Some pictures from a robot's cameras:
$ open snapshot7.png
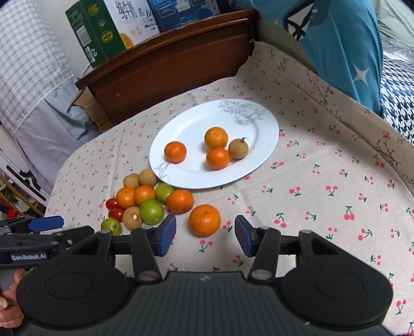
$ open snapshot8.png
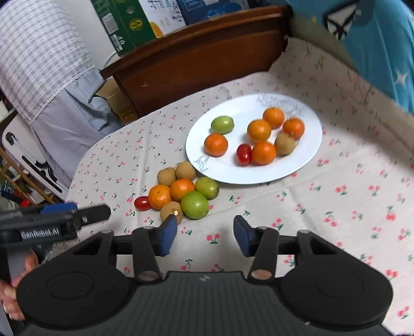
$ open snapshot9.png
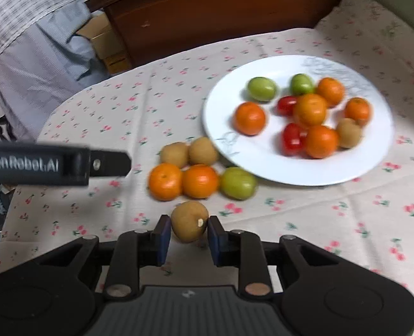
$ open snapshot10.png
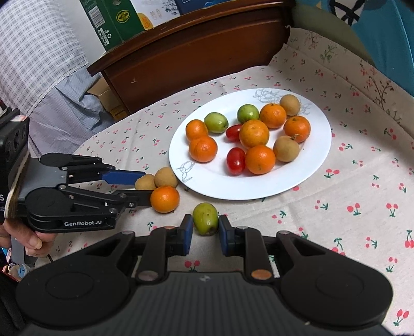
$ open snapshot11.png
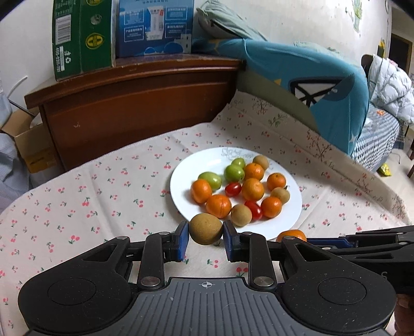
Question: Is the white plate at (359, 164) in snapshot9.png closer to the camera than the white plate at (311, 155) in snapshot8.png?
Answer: yes

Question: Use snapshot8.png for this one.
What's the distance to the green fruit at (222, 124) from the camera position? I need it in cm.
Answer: 28.6

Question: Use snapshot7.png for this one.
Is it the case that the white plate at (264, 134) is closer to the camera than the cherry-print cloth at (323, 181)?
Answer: no

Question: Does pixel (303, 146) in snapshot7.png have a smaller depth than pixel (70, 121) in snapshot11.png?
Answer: yes

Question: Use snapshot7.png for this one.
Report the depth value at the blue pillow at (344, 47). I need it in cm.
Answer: 13.3

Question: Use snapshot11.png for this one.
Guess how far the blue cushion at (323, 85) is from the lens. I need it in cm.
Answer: 27.0

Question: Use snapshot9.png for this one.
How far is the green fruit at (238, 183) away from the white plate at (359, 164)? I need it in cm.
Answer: 10.6

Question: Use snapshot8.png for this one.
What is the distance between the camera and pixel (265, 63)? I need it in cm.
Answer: 39.8

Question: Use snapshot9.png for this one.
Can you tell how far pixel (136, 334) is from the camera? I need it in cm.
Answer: 4.0

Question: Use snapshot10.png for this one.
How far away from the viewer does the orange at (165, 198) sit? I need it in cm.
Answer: 18.7

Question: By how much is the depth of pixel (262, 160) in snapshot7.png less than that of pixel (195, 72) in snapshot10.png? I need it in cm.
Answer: 16.6

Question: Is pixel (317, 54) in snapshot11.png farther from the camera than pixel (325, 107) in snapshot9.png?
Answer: yes

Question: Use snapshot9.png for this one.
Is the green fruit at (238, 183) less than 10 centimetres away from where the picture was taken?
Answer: no

